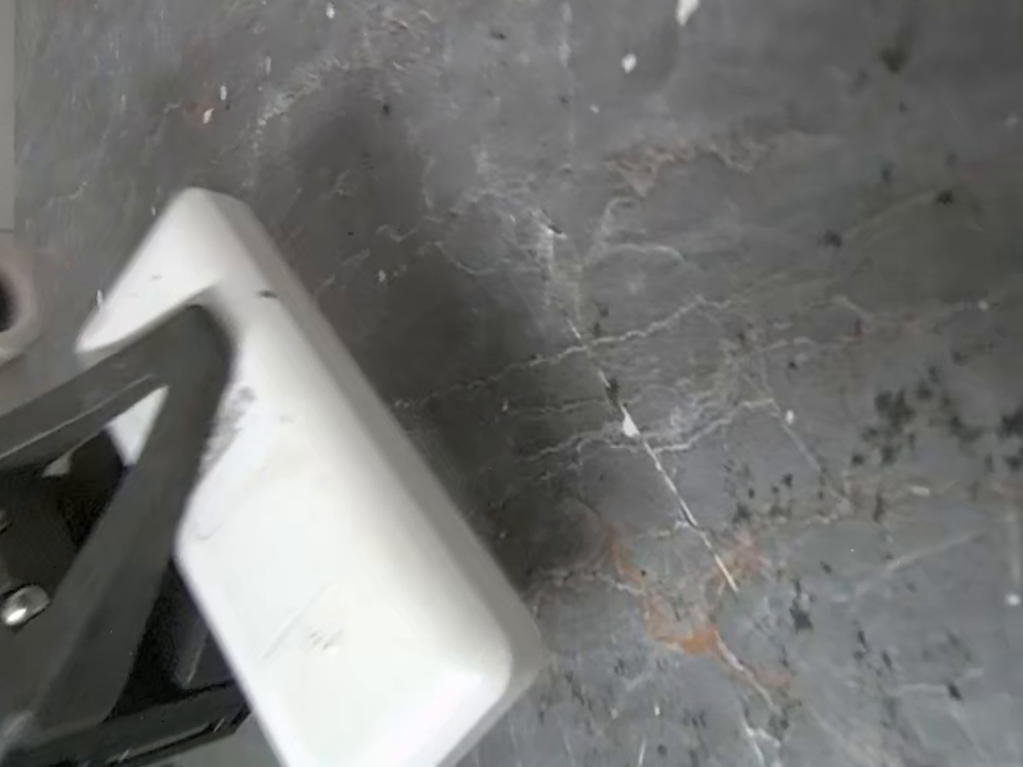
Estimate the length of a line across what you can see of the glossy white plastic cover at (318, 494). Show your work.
Actual span ≈ 5.5 cm
Edge pixels: (181, 572), (410, 442)
Span in pixels = √((410 − 181)² + (572 − 442)²) = 263 px
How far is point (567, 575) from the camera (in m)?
0.190
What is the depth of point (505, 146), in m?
0.208
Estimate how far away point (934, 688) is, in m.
0.135
